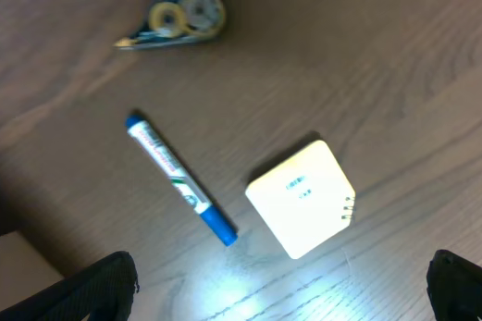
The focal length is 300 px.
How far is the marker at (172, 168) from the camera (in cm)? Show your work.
Actual span: about 13.8 cm
Edge pixels: (129, 117), (234, 240)
Span in the image = sqrt((234 - 129)^2 + (240 - 117)^2) = 162 px
Depth = focal length * actual span / span in the image = 300 * 13.8 / 162 = 25.6 cm
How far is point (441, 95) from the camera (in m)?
0.289
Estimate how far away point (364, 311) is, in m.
0.297
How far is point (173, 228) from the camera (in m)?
0.273
